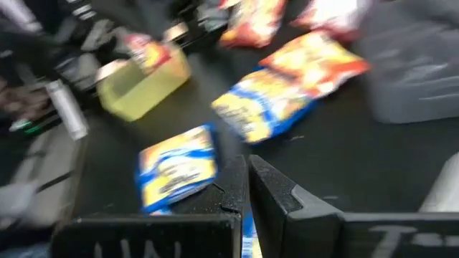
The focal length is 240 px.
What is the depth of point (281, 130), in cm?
33.6
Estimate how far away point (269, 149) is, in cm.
34.6
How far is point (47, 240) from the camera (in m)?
0.419
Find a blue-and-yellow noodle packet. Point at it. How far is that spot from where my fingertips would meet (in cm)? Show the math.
Where the fingertips would meet: pixel (250, 168), depth: about 10.9 cm
Blue-and-yellow noodle packet: pixel (177, 168), depth: about 34.5 cm
Ahead = object depth - fingertip depth = 34.5 - 10.9 = 23.6 cm
Right of the fingertips: about -8.4 cm
Down from the fingertips: about 4.1 cm
Total distance = sqrt(ahead^2 + right^2 + down^2) = sqrt(23.6^2 + (-8.4)^2 + 4.1^2) = 25.4 cm
